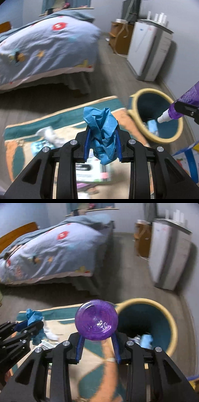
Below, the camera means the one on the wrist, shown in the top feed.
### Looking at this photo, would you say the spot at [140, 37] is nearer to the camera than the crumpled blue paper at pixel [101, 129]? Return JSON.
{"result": false}

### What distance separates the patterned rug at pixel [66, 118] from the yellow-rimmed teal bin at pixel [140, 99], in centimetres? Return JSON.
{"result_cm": 30.6}

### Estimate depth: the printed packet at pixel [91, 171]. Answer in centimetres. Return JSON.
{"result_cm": 17.8}

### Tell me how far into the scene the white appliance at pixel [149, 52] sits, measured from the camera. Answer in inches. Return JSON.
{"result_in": 25.5}

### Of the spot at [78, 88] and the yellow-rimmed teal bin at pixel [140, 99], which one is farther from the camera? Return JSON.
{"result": "spot at [78, 88]"}

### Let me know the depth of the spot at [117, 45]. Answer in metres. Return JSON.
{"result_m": 1.190}

